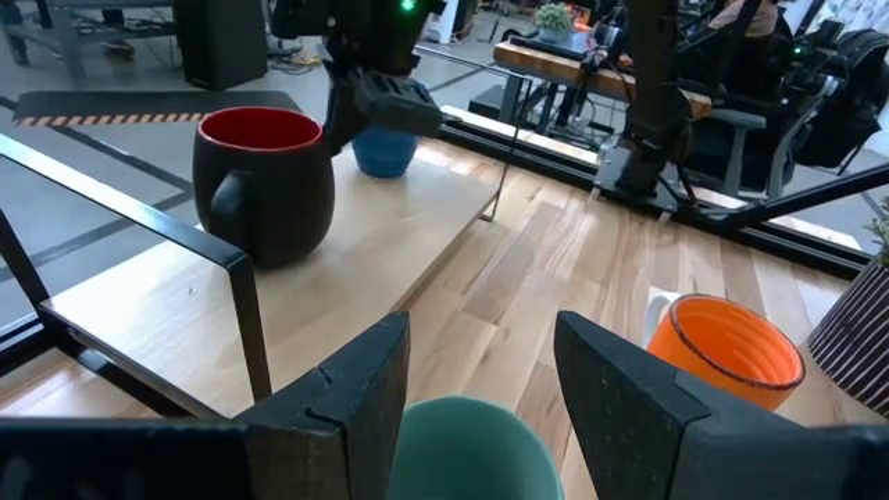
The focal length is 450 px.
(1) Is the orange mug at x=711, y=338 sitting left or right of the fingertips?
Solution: Right.
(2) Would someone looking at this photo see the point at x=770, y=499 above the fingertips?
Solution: No.
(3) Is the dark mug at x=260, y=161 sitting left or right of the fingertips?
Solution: Left.
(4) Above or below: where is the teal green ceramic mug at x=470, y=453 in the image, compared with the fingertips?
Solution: Below.
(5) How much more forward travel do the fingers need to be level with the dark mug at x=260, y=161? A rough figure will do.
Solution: 208 millimeters.
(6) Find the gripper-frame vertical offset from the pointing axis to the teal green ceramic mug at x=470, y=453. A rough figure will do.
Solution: Down 126 millimeters.
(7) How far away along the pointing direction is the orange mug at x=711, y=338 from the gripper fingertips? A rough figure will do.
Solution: 202 millimeters.
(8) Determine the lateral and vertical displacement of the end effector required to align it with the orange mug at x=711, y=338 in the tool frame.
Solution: Right 190 millimeters, down 121 millimeters.
